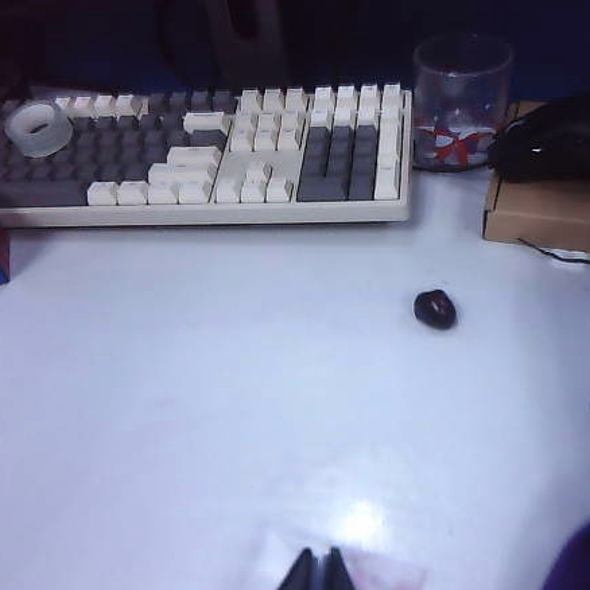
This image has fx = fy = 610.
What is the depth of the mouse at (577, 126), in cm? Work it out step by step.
Actual size: about 5.6 cm
Endpoints: (576, 96), (579, 177)
Size in the image = sqrt((579 - 576)^2 + (177 - 96)^2) = 81 px
Distance from the camera = focal length * actual size / size in the image = 610 * 5.6 / 81 = 42.2 cm
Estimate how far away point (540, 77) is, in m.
0.549
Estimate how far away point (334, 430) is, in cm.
35.4
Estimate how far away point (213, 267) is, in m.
0.462
